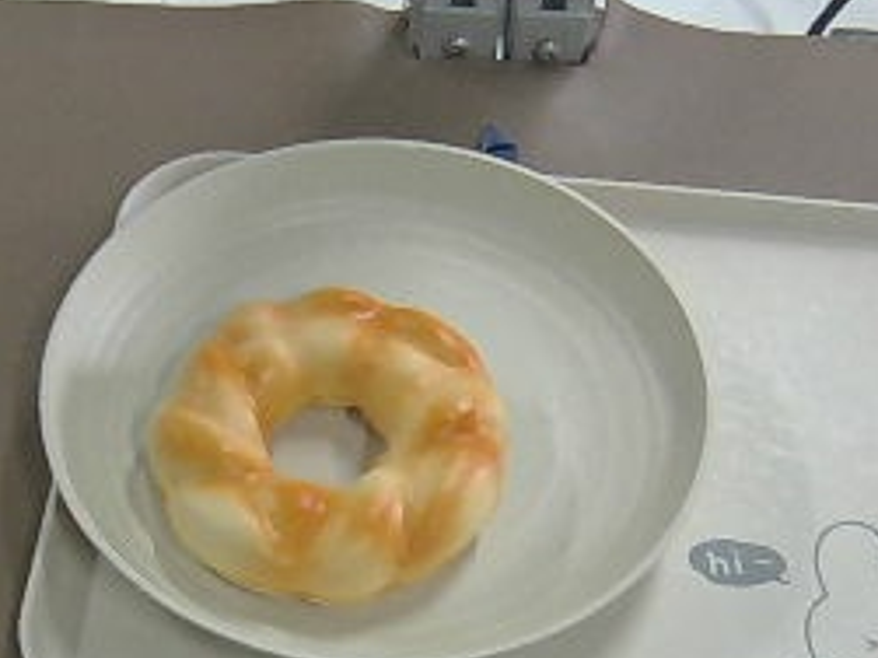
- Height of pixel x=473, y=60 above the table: 0.0cm
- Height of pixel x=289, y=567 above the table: 2.6cm
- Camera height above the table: 40.4cm
